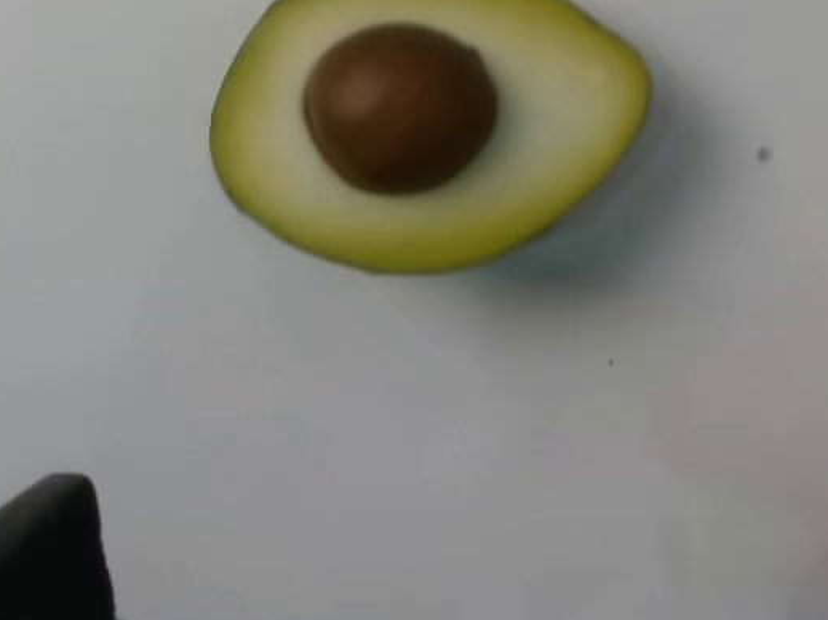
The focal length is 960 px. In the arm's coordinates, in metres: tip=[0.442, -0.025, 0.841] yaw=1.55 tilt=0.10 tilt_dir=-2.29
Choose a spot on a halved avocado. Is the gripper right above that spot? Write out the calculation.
Halved avocado: at (427, 111)
Where the gripper would land: (490, 283)
Offset right in the picture ≈ -0.012 m
Offset up in the picture ≈ 0.037 m
Picture right, in the arm's axes = (cos(yaw), sin(yaw)) = (cos(1.55), sin(1.55)) = (0.021, 1.000)
Picture up, in the arm's axes = (-sin(yaw), cos(yaw)) = (-1.000, 0.021)
Move = offset right · picture right + offset up · picture up = -0.012 · (0.021, 1.000) + 0.037 · (-1.000, 0.021) = (-0.037, -0.011) m
Goal = tip + move = (0.442, -0.025) + (-0.037, -0.011) = (0.405, -0.036) m
Distance to move = √((-0.037)² + (-0.011)²) = 0.039 m
Lined up (within 0.02 m)? 0.039 ≥ 0.02, so no
